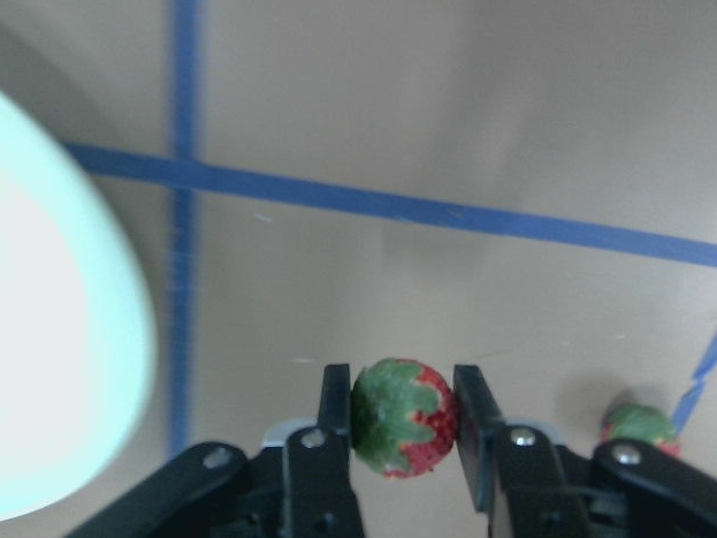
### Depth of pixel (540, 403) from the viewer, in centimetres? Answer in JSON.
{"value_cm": 25.2}

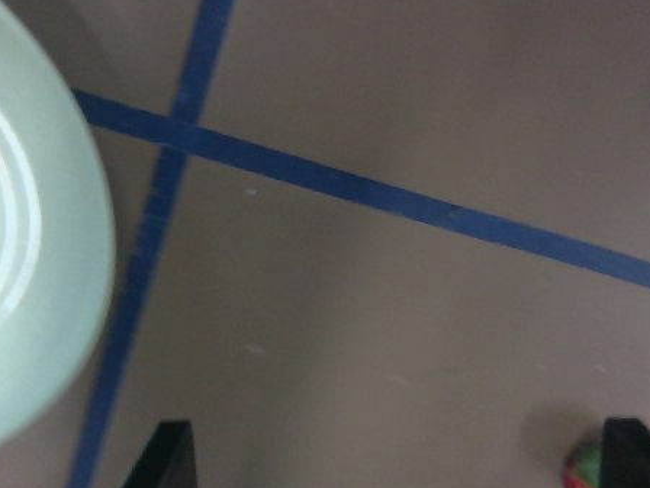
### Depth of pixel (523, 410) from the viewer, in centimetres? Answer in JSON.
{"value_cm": 28.1}

